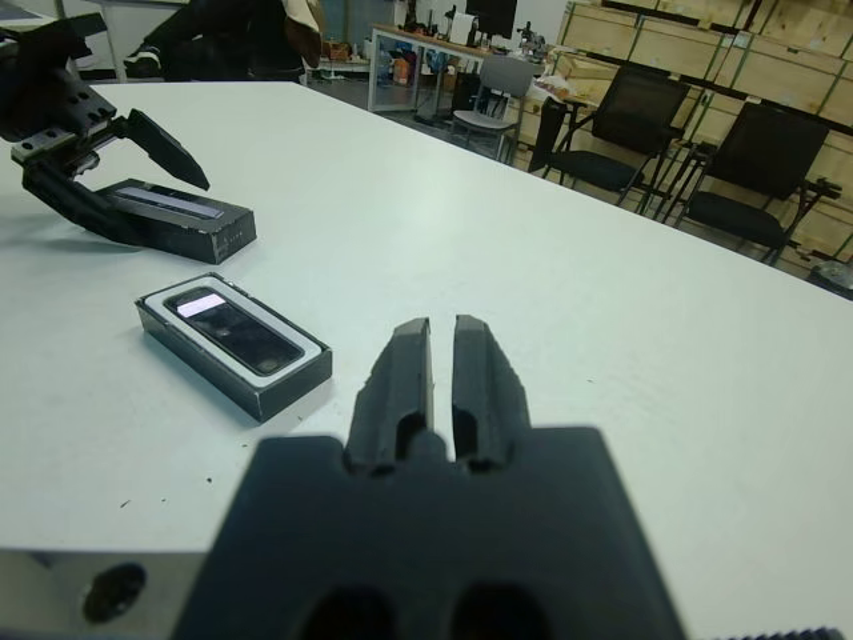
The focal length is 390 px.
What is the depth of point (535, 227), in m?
0.476
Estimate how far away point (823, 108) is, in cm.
197.6
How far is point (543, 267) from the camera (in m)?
0.396
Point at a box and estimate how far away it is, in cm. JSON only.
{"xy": [261, 394], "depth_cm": 19.1}
